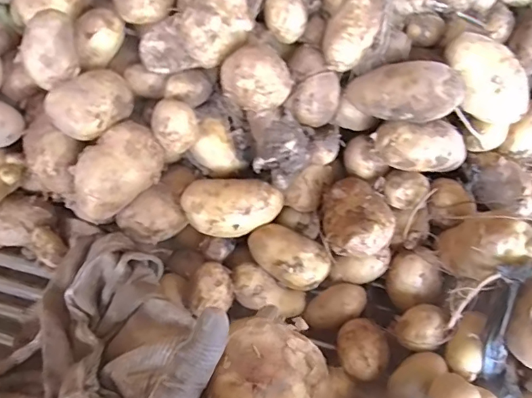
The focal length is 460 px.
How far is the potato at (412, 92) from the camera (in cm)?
45.4
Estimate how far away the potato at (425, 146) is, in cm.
47.0
